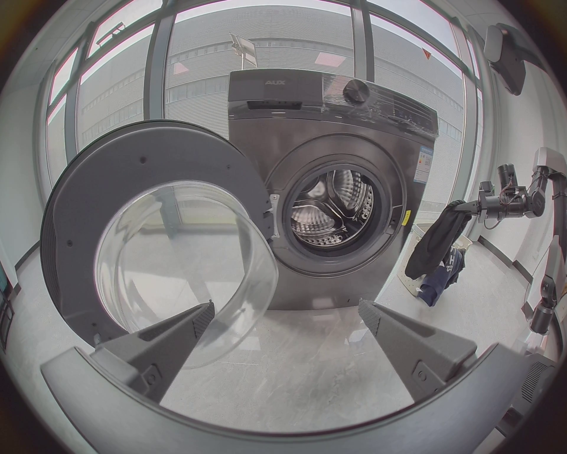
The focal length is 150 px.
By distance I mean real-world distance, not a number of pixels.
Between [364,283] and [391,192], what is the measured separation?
0.375m

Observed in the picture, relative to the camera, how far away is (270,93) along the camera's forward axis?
0.265 metres

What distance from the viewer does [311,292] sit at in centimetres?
57.3

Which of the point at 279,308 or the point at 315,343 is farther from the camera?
the point at 279,308

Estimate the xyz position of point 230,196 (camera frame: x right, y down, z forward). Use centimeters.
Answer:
(-9.1, -5.2, 25.6)

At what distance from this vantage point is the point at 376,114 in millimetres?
278

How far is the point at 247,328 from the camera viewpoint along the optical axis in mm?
247

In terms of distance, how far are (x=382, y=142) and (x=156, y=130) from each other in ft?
1.491

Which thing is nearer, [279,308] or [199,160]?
[199,160]

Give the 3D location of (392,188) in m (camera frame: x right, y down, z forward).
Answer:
(0.321, -0.112, 0.383)

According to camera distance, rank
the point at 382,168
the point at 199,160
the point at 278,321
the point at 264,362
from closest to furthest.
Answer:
the point at 199,160 < the point at 382,168 < the point at 264,362 < the point at 278,321

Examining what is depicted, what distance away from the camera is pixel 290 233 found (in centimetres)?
44.9

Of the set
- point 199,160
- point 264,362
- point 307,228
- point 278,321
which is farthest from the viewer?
point 307,228

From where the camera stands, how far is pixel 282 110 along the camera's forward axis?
0.290 meters

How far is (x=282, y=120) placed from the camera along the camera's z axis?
0.300 m

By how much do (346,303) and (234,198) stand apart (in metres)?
0.663

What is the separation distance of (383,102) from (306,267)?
1.748 ft

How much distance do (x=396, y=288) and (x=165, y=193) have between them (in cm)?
106.8

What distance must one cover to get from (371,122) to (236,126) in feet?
1.055

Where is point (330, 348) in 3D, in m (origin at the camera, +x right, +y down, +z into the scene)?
(0.186, 0.477, 0.487)

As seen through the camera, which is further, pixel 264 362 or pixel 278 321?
pixel 278 321

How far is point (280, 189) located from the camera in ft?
1.277

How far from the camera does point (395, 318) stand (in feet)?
0.202
